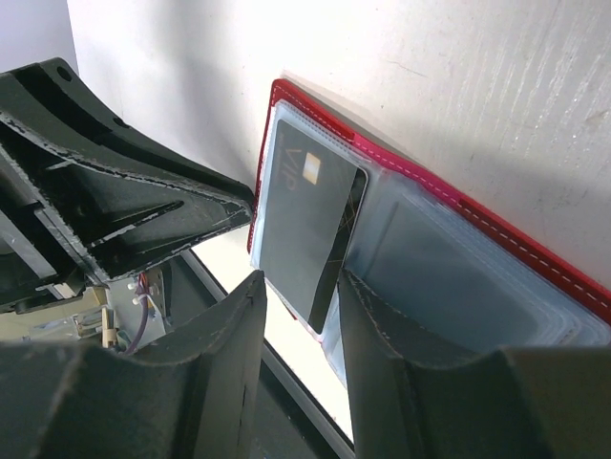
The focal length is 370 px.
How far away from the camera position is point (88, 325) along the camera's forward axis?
783mm

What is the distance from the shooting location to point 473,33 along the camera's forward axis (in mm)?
96

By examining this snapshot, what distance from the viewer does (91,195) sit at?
0.576 feet

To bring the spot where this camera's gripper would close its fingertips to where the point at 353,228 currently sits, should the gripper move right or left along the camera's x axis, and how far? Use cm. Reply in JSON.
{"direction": "right", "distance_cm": 2.0}

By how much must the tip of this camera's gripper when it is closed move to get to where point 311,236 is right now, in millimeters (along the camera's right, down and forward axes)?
(4, -17, 16)

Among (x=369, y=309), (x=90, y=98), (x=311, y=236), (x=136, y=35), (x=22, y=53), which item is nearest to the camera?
(x=369, y=309)

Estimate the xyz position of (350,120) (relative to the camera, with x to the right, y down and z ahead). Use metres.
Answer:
(0.016, -0.042, 0.137)

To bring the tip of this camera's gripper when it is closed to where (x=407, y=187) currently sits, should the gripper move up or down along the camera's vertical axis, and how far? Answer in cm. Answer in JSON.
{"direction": "up", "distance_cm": 3.3}

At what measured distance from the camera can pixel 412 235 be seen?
0.410 feet

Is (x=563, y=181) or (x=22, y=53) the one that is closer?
(x=563, y=181)

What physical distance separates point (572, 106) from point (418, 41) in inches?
1.83

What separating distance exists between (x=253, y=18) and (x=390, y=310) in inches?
5.72

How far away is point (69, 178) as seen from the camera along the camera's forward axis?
0.553 ft

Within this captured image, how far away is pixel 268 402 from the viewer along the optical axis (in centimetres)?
25.5

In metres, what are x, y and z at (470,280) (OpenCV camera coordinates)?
(0.050, 0.014, 0.113)

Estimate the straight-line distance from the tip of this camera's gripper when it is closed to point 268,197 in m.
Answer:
0.055

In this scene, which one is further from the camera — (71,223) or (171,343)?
(71,223)

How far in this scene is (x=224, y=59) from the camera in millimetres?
197

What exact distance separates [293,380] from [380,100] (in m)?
0.169

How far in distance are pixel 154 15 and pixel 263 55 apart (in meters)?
0.143

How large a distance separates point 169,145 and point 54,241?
0.139m

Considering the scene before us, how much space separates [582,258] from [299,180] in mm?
106

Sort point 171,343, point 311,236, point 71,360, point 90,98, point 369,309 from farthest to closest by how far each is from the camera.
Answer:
point 90,98, point 311,236, point 369,309, point 171,343, point 71,360

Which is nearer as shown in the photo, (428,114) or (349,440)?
(428,114)

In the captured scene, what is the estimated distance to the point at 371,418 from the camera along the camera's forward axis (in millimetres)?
80

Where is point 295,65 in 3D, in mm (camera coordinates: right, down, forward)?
(-5, -70, 154)

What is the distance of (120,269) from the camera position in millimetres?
193
